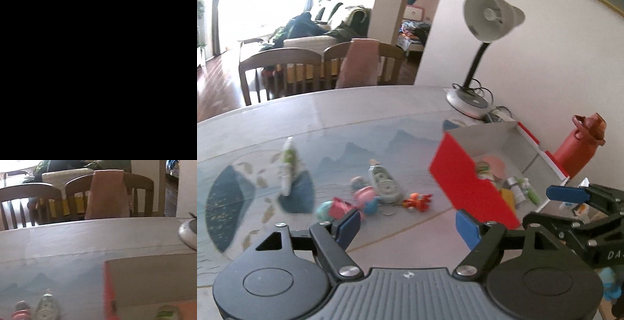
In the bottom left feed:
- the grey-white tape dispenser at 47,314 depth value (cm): 37
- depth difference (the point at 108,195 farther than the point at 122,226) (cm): 44
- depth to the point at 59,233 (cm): 65
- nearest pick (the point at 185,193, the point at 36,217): point at 185,193
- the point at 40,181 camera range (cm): 220
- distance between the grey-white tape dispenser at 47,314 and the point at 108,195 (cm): 83
